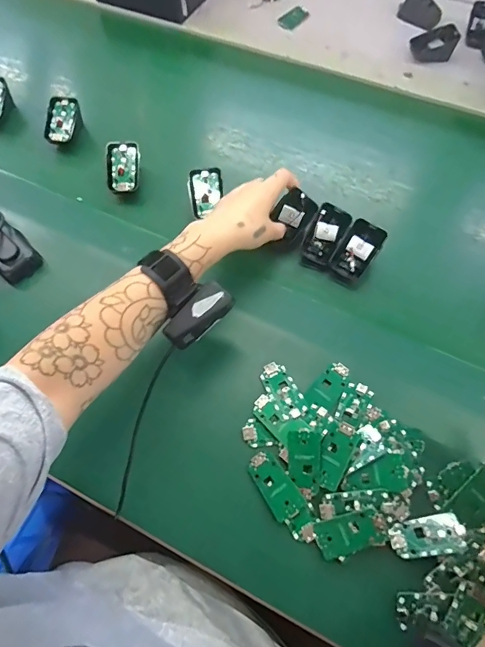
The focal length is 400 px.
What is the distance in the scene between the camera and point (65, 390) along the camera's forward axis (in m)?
0.327

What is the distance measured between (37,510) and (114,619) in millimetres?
158

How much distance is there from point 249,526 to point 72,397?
8.29 inches

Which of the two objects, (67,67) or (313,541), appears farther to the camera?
(67,67)

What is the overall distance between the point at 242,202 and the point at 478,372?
12.77 inches

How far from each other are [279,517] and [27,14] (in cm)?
127.2

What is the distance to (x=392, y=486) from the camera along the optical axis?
1.200ft

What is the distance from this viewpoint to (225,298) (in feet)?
1.250

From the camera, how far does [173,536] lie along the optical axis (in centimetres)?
40.8

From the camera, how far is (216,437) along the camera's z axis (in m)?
0.422

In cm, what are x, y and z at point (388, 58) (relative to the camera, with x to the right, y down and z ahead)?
(24.0, -43.6, 66.4)

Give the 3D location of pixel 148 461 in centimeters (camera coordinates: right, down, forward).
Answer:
(-9.9, 14.6, 42.6)

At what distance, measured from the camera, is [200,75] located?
0.778m

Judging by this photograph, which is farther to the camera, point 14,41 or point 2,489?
point 14,41

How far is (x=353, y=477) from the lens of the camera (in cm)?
38.3

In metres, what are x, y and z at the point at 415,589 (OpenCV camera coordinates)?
(0.152, 0.233, 0.354)

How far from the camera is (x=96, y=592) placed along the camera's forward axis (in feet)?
1.343

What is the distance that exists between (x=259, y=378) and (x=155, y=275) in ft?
0.517

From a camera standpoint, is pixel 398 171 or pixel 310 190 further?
pixel 398 171

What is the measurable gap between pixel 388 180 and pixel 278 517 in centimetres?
45.2

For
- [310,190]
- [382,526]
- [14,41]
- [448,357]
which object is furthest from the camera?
[14,41]

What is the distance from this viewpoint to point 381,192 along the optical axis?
1.797ft

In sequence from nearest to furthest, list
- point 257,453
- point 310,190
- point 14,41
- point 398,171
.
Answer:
point 257,453 → point 310,190 → point 398,171 → point 14,41
